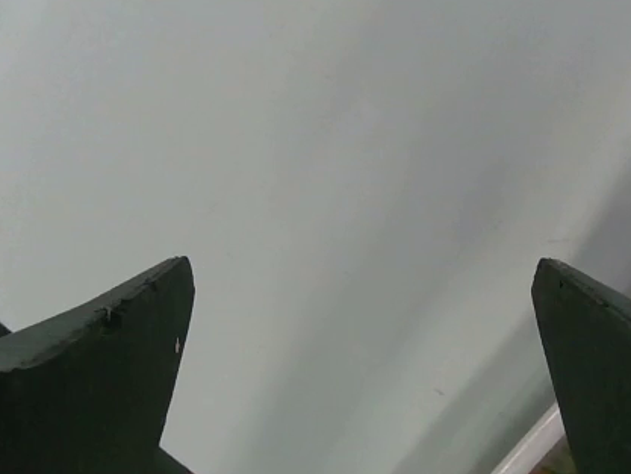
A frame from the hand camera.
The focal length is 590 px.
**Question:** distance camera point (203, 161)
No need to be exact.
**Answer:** 48 cm.

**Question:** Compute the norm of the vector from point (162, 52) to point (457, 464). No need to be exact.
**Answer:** 39 cm.

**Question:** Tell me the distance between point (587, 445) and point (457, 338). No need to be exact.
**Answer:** 32 cm.

